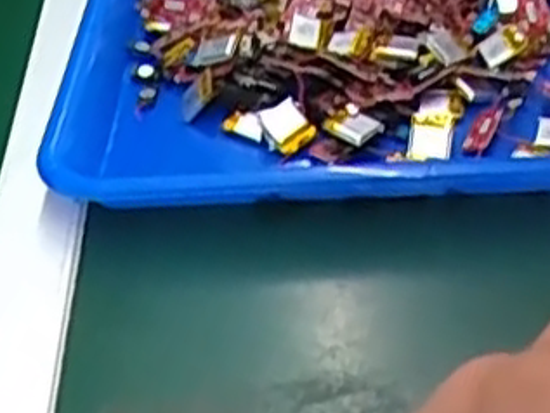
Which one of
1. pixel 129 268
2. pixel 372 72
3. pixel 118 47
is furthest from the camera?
pixel 118 47

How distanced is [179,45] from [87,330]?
174 mm

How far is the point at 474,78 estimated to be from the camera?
0.503m

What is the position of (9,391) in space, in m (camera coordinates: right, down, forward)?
(-0.103, 0.072, 0.429)

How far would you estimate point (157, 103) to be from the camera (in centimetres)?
52.6

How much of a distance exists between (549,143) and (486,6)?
9.9cm

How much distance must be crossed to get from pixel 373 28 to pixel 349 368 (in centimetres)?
19.4

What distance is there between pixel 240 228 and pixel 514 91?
14.2 cm

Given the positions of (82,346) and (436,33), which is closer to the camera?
(82,346)

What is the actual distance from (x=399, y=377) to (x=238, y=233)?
0.363 feet

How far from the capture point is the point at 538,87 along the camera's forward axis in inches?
19.63

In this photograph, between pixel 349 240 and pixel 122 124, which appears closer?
pixel 349 240

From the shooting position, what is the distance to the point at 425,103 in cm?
49.4

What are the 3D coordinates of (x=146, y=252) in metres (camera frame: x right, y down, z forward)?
(-0.053, 0.019, 0.457)

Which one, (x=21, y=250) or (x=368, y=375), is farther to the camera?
(x=21, y=250)

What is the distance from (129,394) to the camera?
0.396 m

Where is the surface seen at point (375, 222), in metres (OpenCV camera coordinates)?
(0.044, 0.007, 0.463)

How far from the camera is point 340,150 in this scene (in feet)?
1.553

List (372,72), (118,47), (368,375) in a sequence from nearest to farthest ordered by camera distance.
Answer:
1. (368,375)
2. (372,72)
3. (118,47)

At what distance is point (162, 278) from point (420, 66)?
161 mm

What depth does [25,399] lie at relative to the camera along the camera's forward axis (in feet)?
1.352

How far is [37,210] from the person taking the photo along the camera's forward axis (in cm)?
47.9

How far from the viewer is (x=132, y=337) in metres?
0.423
